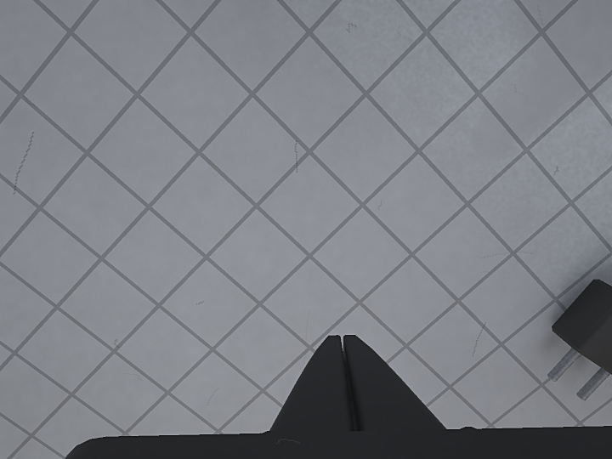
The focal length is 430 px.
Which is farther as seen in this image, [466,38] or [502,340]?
[502,340]

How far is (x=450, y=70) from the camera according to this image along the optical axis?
17.4 cm

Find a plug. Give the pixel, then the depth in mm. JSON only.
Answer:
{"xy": [587, 334], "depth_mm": 185}

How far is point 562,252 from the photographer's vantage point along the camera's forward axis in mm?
196

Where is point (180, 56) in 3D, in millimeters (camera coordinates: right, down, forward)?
(-50, -68, 170)

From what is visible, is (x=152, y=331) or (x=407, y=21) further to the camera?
(x=152, y=331)

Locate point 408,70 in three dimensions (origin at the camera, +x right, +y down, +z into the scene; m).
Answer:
(0.041, -0.064, 0.173)

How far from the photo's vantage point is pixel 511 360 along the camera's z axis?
21.0 centimetres

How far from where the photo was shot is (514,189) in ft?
0.61

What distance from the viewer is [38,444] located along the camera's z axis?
0.707 ft

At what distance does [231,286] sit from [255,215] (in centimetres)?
3.5

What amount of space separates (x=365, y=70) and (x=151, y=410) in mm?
187

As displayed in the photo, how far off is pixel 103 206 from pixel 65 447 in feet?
0.42

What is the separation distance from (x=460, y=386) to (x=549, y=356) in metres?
0.04

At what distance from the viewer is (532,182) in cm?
18.7

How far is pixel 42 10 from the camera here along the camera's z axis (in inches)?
6.46

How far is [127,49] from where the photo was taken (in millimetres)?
168
